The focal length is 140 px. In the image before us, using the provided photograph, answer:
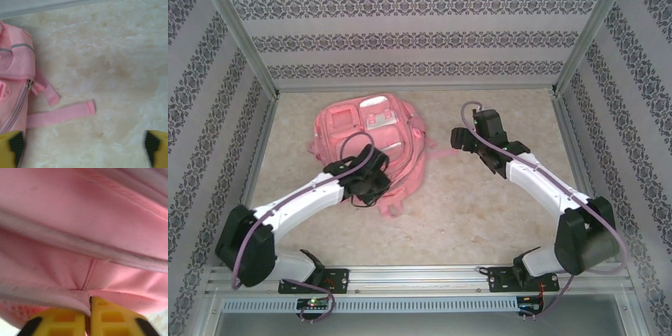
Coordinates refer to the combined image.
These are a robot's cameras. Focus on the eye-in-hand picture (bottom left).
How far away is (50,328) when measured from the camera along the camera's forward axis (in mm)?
58

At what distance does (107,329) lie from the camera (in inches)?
2.28

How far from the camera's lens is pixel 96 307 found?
0.075 metres

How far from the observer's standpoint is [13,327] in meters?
0.177

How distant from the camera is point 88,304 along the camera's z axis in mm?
79

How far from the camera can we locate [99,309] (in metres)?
0.072

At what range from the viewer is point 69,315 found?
0.073 meters

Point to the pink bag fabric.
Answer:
[93,238]
